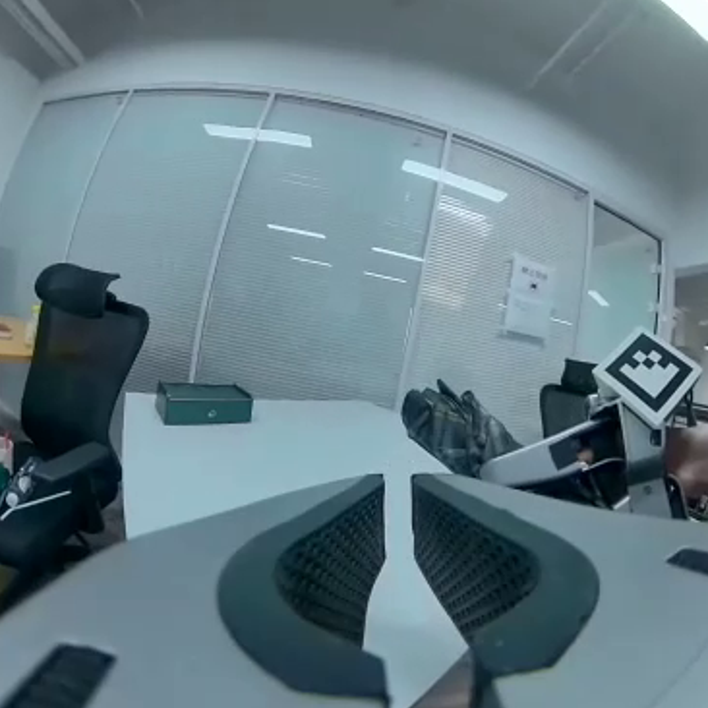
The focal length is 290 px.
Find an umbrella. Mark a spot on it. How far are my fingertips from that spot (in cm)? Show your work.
Where the fingertips would meet: at (412, 468), depth ≈ 11.0 cm
Umbrella: at (455, 416), depth ≈ 23.8 cm
Ahead = object depth - fingertip depth = 23.8 - 11.0 = 12.8 cm
Right of the fingertips ≈ 4.6 cm
Down from the fingertips ≈ 1.6 cm
Straight-line distance = sqrt(ahead^2 + right^2 + down^2) = sqrt(12.8^2 + 4.6^2 + 1.6^2) = 13.7 cm
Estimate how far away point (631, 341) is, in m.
0.19
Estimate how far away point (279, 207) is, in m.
1.39
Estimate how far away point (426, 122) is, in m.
1.49
